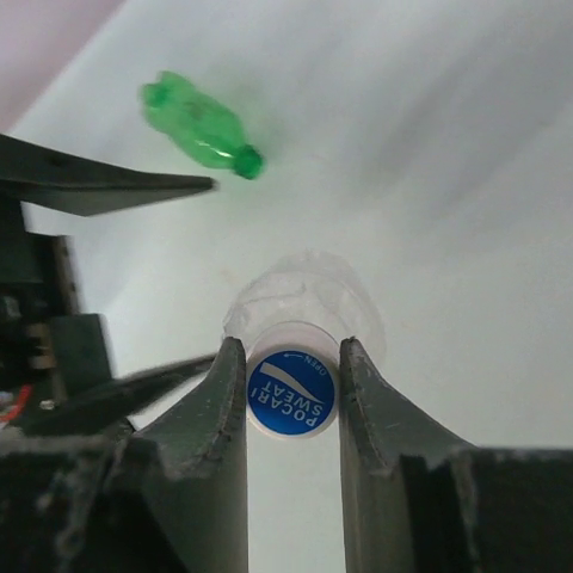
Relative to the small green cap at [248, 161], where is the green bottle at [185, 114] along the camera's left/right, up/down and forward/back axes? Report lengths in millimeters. left: 62 mm; up: 49 mm; forward: 10 mm
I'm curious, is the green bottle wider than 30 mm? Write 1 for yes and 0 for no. 1
